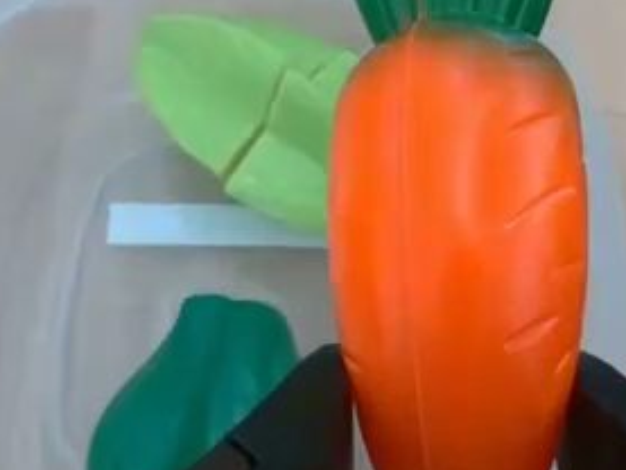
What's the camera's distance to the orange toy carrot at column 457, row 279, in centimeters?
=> 8.8 cm
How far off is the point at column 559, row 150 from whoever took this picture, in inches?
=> 3.6 in
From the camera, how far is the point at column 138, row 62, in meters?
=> 0.193 m
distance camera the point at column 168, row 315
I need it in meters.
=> 0.203 m
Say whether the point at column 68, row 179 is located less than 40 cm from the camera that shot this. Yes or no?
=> Yes
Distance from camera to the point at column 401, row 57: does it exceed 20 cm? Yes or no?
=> No
